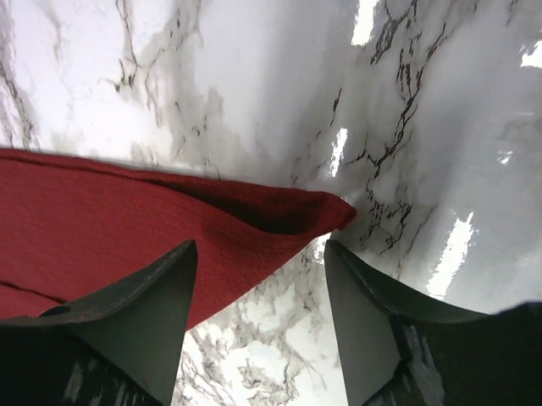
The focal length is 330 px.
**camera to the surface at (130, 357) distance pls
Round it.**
About 3 inches

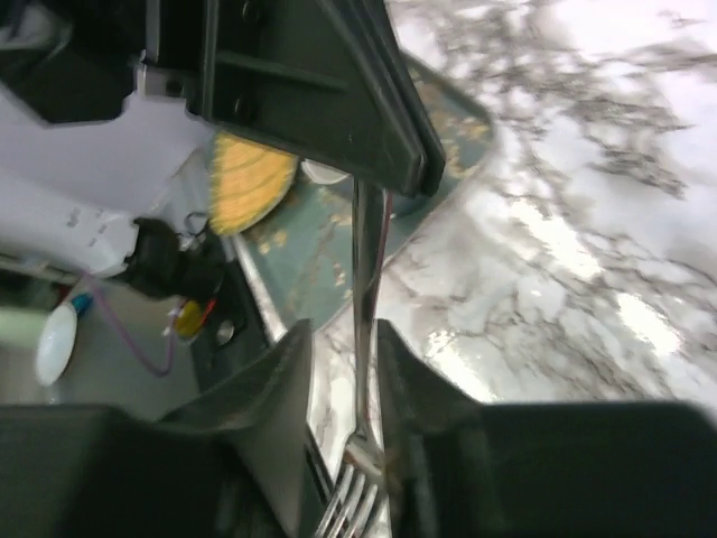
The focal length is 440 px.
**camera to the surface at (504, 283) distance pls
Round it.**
About 15 inches

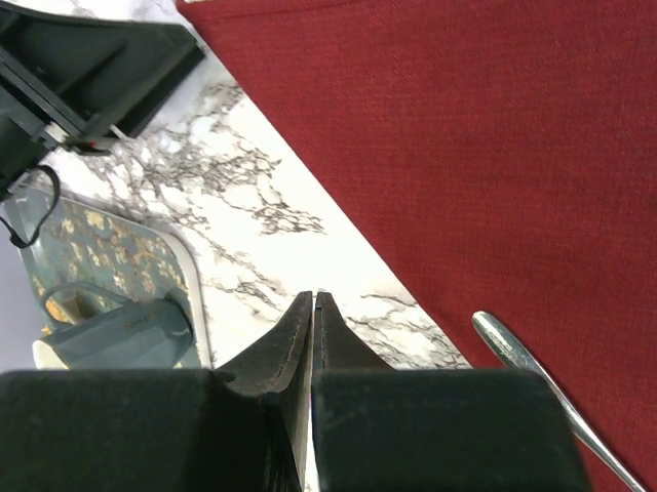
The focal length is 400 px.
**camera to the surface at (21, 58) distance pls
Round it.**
About 8 inches

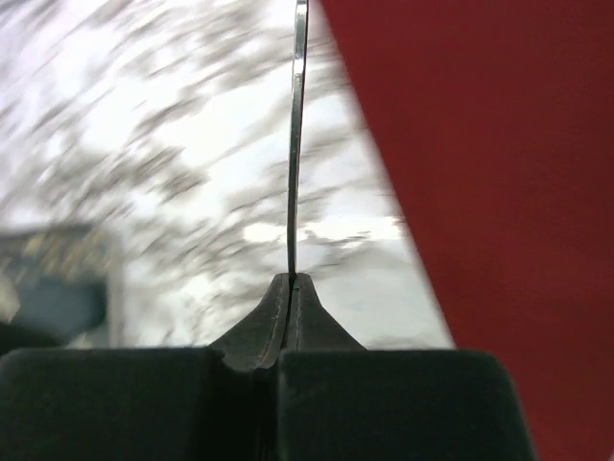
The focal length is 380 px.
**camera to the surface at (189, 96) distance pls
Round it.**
About 17 inches

